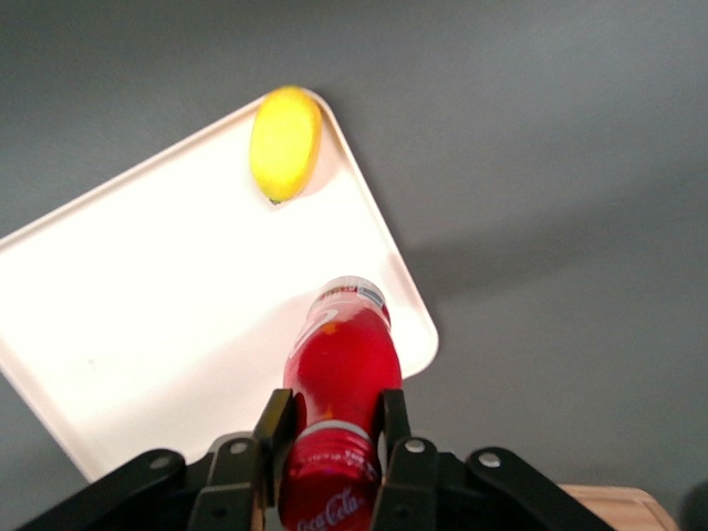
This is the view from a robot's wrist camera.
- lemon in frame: Yep.
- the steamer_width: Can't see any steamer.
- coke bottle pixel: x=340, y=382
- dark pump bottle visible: Nope.
